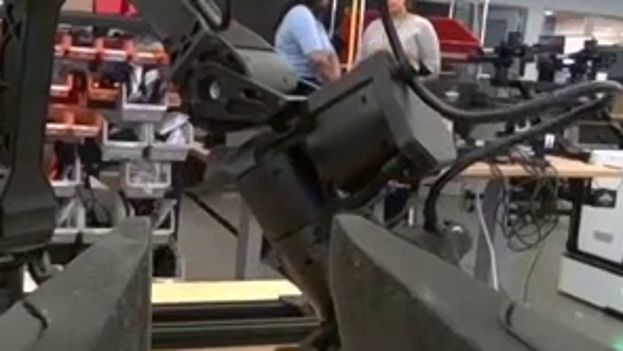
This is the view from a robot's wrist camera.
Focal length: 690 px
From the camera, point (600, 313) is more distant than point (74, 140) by 1.4 metres.
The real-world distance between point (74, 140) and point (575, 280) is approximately 2.7 metres.
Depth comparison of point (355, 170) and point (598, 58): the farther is point (598, 58).
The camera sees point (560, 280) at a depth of 3.8 metres.
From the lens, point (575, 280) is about 3.7 metres away.
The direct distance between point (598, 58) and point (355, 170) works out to 4.7 metres.
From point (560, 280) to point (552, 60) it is 1.4 metres.
